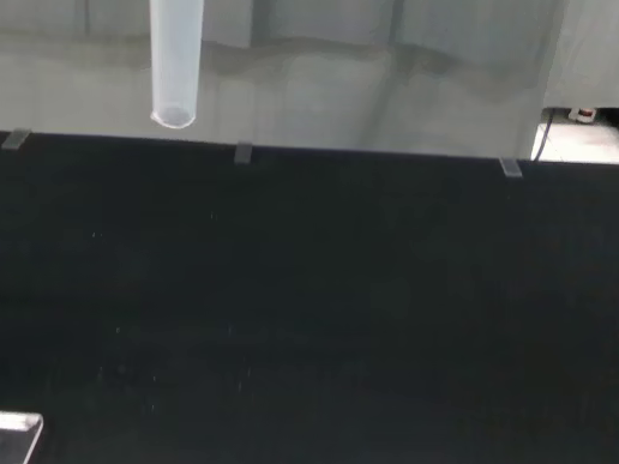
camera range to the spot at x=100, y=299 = 59.0 centimeters
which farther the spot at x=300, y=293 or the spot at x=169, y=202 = The spot at x=169, y=202
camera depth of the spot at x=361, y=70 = 106.3 centimeters
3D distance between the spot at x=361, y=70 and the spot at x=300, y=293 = 53.9 centimeters
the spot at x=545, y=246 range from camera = 69.7 centimeters
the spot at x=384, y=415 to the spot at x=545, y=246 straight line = 27.8 centimeters
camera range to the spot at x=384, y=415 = 50.8 centimeters
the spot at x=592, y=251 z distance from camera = 69.7 centimeters
